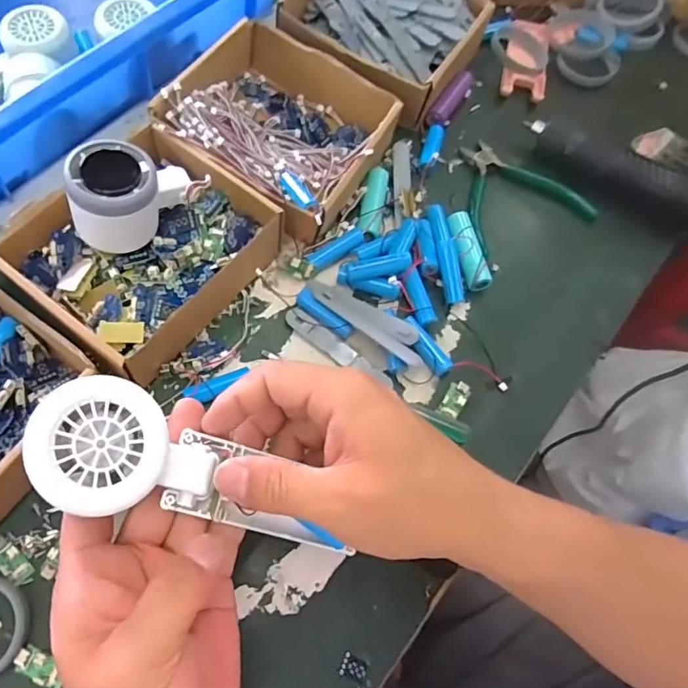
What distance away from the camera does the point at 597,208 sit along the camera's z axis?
482 millimetres

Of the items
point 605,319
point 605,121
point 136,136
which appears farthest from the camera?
point 605,121

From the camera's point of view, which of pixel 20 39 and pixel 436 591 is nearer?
pixel 436 591

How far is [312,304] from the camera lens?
0.40 m

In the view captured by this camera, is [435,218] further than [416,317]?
Yes

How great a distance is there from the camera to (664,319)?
107.0 centimetres

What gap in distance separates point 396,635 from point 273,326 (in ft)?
0.73

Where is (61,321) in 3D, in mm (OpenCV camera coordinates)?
(-186, -15, 319)

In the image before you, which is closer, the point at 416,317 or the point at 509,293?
the point at 416,317

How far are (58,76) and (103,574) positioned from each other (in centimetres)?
36.3

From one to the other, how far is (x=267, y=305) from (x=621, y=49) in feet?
1.48

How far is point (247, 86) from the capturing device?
1.569 feet

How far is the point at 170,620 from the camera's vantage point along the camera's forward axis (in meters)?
0.20

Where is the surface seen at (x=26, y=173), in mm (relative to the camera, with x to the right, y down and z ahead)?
(-266, -142, 405)

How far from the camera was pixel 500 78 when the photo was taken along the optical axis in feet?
1.78

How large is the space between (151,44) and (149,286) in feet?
0.75

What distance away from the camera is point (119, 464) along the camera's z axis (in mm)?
205

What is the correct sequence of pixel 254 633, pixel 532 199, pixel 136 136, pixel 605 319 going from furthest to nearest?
pixel 532 199 → pixel 605 319 → pixel 136 136 → pixel 254 633

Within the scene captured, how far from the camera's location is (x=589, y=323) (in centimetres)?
43.7

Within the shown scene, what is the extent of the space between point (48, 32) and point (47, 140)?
0.10 metres

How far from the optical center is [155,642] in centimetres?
19.5

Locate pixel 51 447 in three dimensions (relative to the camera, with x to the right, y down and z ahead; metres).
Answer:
(-0.118, 0.042, 0.194)

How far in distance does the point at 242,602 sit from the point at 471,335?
0.25 m
